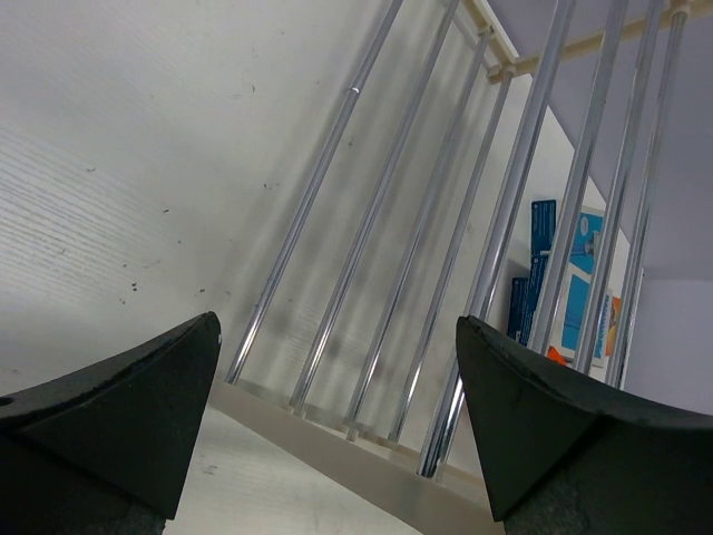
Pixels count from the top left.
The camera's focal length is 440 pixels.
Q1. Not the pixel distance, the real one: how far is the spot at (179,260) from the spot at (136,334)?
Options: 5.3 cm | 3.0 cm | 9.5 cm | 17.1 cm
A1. 5.3 cm

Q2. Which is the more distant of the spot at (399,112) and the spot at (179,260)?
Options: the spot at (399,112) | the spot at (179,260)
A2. the spot at (399,112)

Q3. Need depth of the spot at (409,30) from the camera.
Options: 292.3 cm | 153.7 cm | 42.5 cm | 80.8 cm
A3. 42.5 cm

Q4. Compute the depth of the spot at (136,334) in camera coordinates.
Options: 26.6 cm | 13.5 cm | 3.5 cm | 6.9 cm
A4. 26.6 cm

